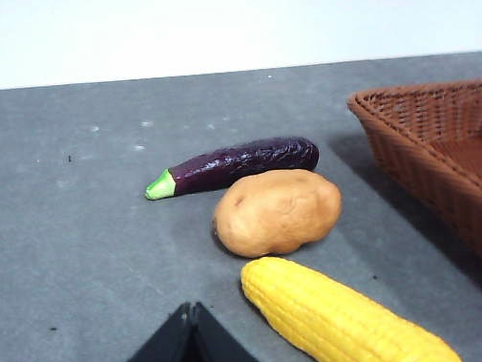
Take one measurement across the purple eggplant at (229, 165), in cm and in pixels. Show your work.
Real size ≈ 15.8 cm
Endpoints: (154, 181), (317, 148)
Size in the image = √((317 - 154)² + (181 - 148)²) = 166 px
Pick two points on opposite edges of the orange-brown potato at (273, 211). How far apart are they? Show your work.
Real size ≈ 9.1 cm
Endpoints: (213, 220), (340, 203)
Size in the image = √((340 - 213)² + (220 - 203)²) = 128 px
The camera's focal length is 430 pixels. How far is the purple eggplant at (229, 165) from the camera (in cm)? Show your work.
Distance = focal length × real size / size in the image = 430 × 15.8 / 166 = 40.9 cm
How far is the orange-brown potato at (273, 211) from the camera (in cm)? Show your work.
Distance = focal length × real size / size in the image = 430 × 9.1 / 128 = 30.6 cm
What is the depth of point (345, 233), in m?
0.349
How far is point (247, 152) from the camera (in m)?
0.401
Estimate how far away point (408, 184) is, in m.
0.371
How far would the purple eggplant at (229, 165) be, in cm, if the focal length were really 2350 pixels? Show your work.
Distance = focal length × real size / size in the image = 2350 × 15.8 / 166 = 223.7 cm
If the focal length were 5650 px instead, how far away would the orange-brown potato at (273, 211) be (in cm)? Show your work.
Distance = focal length × real size / size in the image = 5650 × 9.1 / 128 = 401.7 cm
